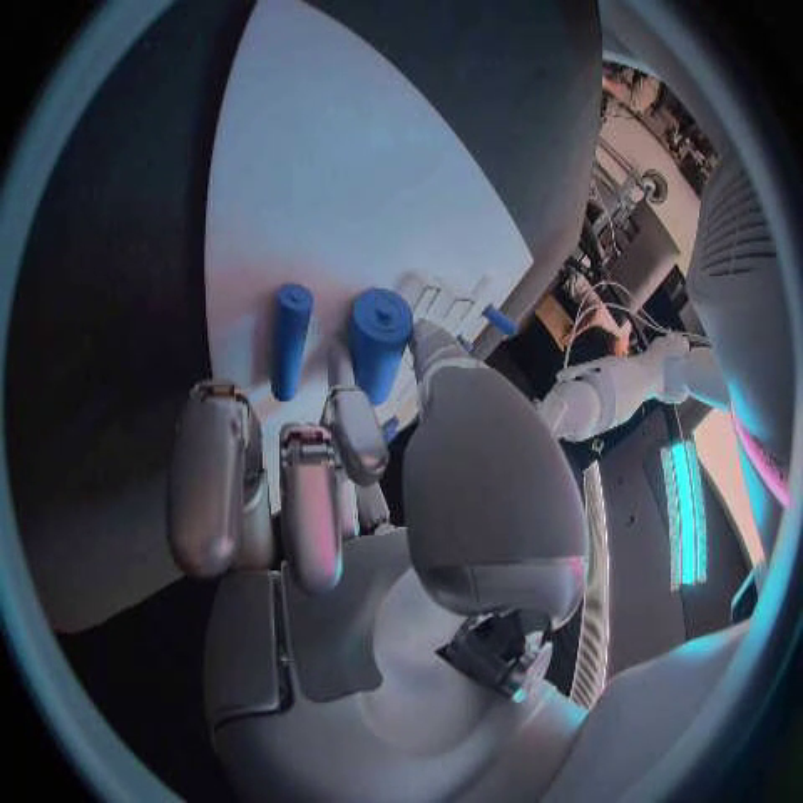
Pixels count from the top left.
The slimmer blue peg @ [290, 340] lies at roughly 8 cm from the camera.
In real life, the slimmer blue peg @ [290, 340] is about 5 cm long.
